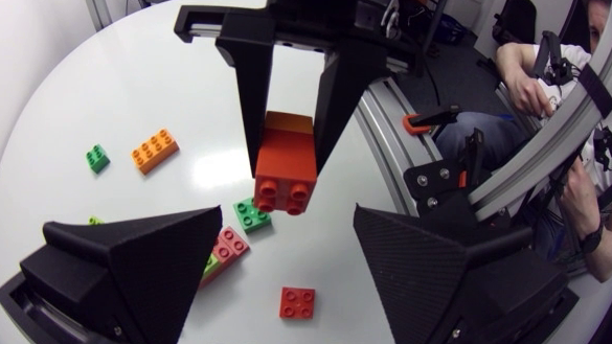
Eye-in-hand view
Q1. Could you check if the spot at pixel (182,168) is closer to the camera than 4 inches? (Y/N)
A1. N.

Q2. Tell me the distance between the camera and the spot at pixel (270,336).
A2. About 7.8 inches.

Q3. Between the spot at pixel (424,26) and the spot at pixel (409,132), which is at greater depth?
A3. The spot at pixel (424,26).

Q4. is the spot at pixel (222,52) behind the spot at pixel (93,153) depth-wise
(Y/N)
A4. N.

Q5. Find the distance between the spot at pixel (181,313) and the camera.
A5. About 2.7 inches.

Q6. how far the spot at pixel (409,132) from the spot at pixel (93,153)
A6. About 17.8 inches.

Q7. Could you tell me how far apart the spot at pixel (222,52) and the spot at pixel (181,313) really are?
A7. About 5.0 inches.

